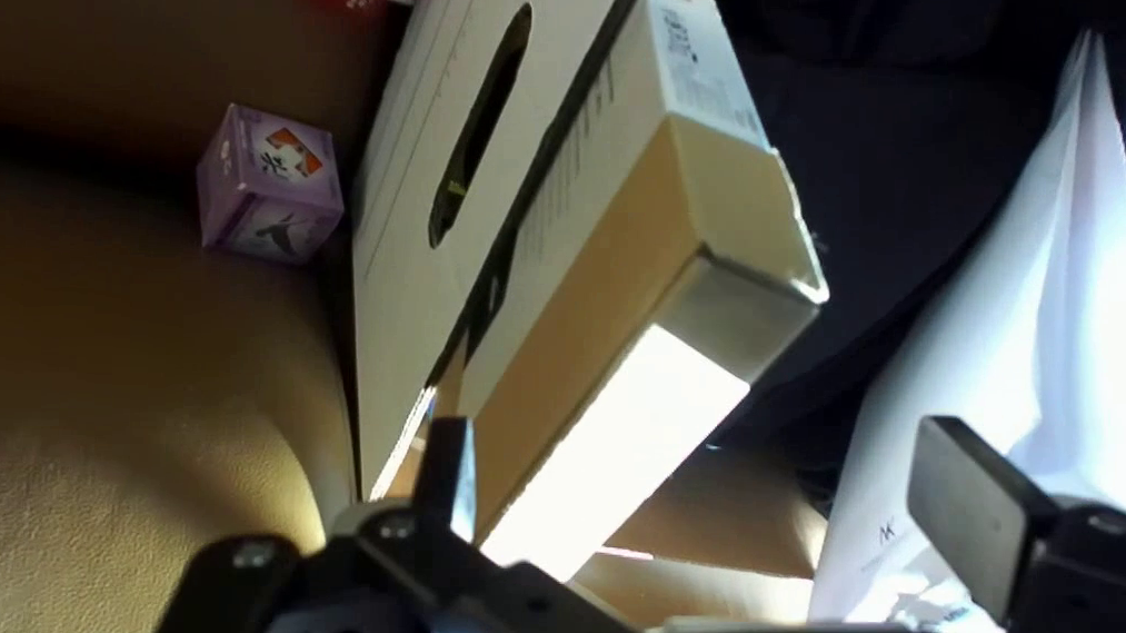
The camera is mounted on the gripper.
nearer the camera? the small brown box at (595,265) or the purple cube box at (272,186) -> I'd say the small brown box.
How much is the distance from the purple cube box at (272,186) to the small brown box at (595,265), in centimeters? -> My estimate is 31.0 cm.
Does the purple cube box at (272,186) fit in 4 cm of space side to side? True or false? -> false
